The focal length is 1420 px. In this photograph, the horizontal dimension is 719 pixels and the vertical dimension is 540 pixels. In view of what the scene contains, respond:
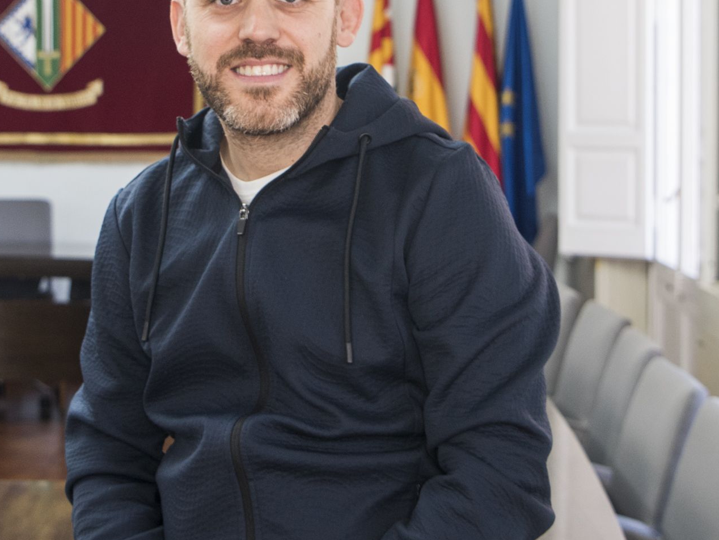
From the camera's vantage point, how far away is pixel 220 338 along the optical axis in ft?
4.91

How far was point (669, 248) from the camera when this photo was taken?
6.27 metres

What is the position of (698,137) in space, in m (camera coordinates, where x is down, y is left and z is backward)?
(-0.53, -1.33, -5.68)

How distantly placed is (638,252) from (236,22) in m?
5.01

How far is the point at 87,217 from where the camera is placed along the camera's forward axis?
26.5 feet

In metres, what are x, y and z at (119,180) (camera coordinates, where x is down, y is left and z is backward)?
(-0.50, 1.35, -7.93)

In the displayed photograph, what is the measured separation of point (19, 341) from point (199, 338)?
15.8ft

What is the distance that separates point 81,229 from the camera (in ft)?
26.5

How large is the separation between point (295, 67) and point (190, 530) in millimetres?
497

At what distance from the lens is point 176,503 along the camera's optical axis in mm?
1508

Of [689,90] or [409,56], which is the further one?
[409,56]

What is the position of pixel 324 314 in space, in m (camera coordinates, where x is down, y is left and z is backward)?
(0.05, 0.04, -1.47)

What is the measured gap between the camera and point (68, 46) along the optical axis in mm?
7852

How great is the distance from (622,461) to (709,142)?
2.23m

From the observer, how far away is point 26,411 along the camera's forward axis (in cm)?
680

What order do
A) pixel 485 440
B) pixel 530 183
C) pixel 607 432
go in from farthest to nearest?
1. pixel 530 183
2. pixel 607 432
3. pixel 485 440

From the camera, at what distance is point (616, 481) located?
11.7 feet

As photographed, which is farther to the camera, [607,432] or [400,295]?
[607,432]

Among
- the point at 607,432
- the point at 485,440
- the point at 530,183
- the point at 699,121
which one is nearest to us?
the point at 485,440

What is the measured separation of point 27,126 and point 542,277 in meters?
6.80

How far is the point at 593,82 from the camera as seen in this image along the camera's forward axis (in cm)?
639

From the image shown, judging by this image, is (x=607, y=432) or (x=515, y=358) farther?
(x=607, y=432)

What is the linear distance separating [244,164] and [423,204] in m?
0.22
